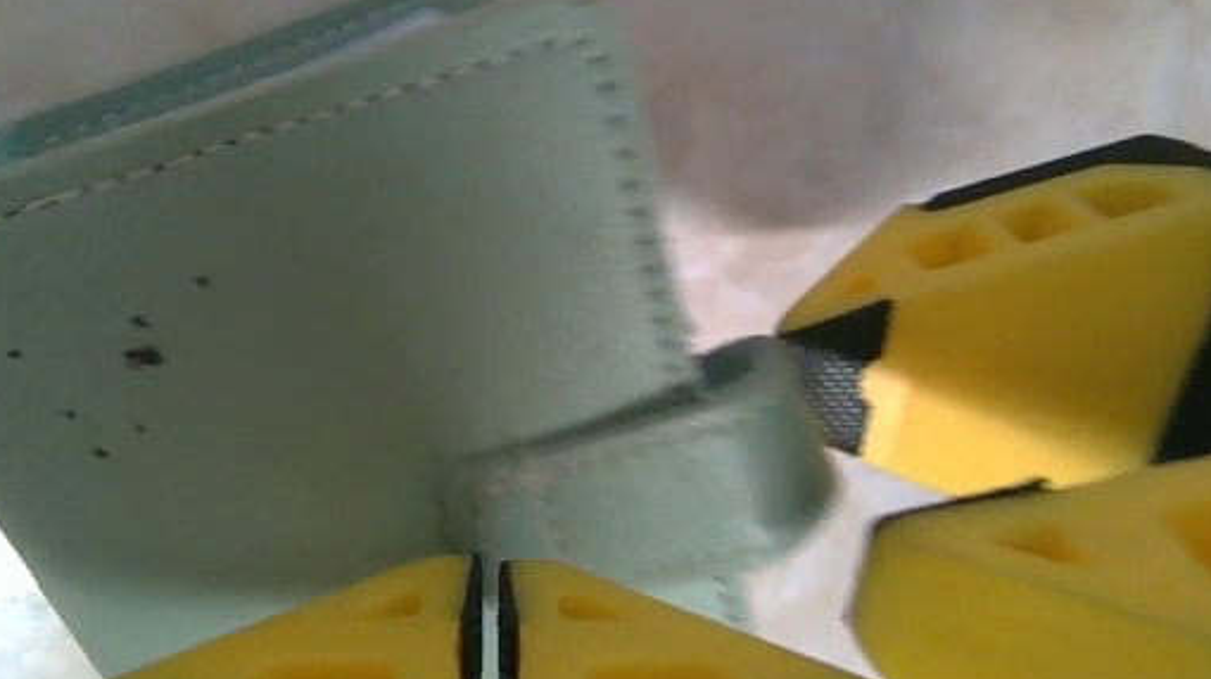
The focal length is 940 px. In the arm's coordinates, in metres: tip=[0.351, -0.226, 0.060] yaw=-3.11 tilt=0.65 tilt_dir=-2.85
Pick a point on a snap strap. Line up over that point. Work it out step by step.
Snap strap: at (656, 480)
Going straight down, the gripper lands at: (295, 431)
Error right in the image ~ 0.015 m
Error up in the image ~ 0.012 m (measured in the arm's xy plane; from this camera angle, the point appears below the landing spot)
Image right, in the arm's axes = (cos(yaw), sin(yaw)) = (cos(-3.11), sin(-3.11)) = (-1.000, -0.032)
Image up, in the arm's axes = (-sin(yaw), cos(yaw)) = (0.032, -1.000)
Move = error right * image right + error up * image up = 0.015 * (-1.000, -0.032) + 0.012 * (0.032, -1.000) = (-0.015, -0.012) m
Goal = tip + move = (0.351, -0.226) + (-0.015, -0.012) = (0.336, -0.238) m
Distance to move = sqrt((-0.015)**2 + (-0.012)**2) = 0.019 m
Lined up before moving (within 0.02 m)? 0.019 < 0.02, so yes
